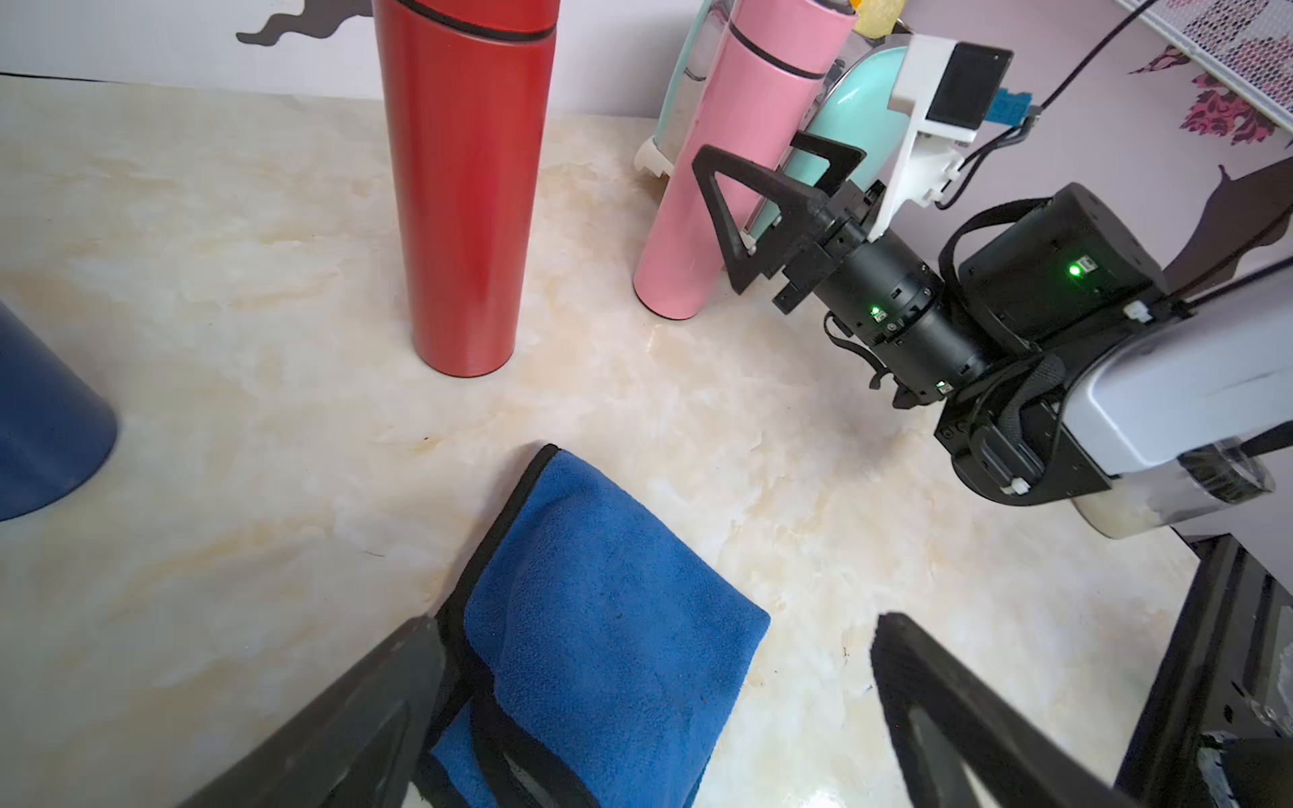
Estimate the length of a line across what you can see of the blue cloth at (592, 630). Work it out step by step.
Actual size ≈ 13.5 cm
Edges: (497, 548), (717, 738)
Size in the image = √((717 − 497)² + (738 − 548)²) = 291 px
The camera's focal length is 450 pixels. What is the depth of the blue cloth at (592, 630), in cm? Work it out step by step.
Depth = focal length × actual size ÷ size in the image = 450 × 13.5 ÷ 291 = 20.9 cm
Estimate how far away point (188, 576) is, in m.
0.20
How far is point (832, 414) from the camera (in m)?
0.40
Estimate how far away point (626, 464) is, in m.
0.30
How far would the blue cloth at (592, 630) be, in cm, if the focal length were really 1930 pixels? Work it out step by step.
Depth = focal length × actual size ÷ size in the image = 1930 × 13.5 ÷ 291 = 89.5 cm
